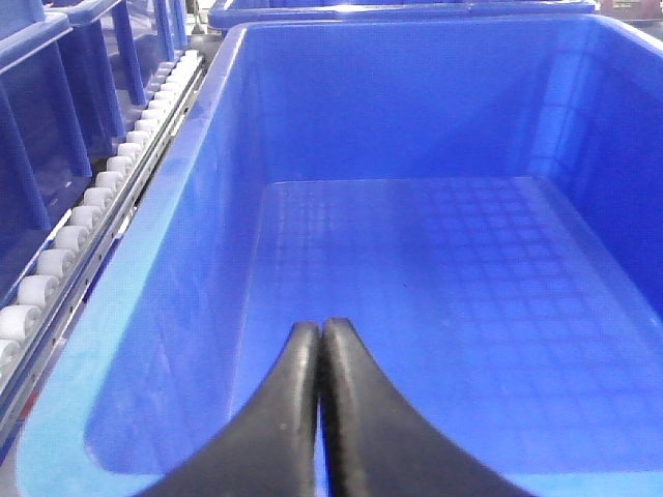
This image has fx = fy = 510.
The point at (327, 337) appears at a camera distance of 107 millimetres.
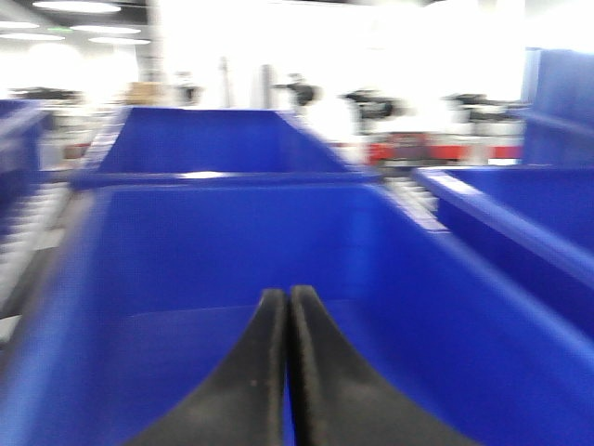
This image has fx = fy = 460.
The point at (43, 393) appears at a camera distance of 266 millimetres.
